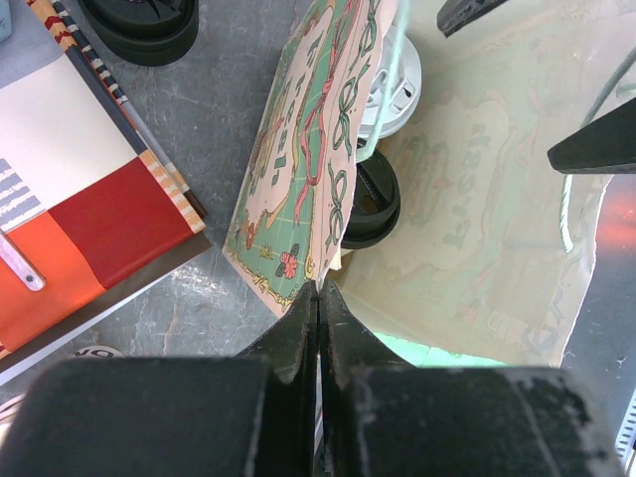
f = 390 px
From the camera, the spot at pixel [60, 343] is more distant than the spot at pixel [352, 234] by 8.6 centimeters.
From the camera, the striped placemat @ [70, 189] is more distant than the spot at pixel [291, 200] by 14.0 centimeters.
From the camera, the spot at pixel [240, 97] is more distant than the spot at pixel [608, 103] by 20.2 centimeters.
Relative to the camera, the spot at pixel [23, 289] sits at a depth of 33.5 centimeters.
The estimated depth of the spot at pixel [76, 338] from the camera is 35.6 centimeters.
The spot at pixel [23, 289] and the striped placemat @ [70, 189] sit about 9.6 centimeters from each other.
